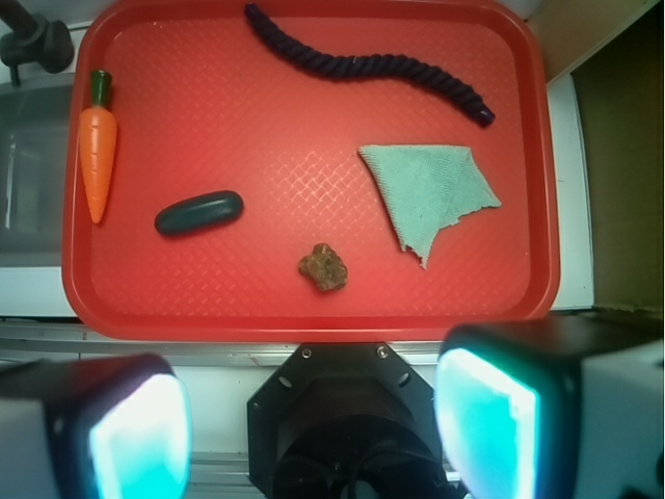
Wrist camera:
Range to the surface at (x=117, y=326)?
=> 26.1 centimetres
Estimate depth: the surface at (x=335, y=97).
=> 29.3 centimetres
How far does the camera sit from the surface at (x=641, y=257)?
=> 25.3 centimetres
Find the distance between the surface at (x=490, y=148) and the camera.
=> 29.4 centimetres
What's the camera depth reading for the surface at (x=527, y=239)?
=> 29.0 centimetres
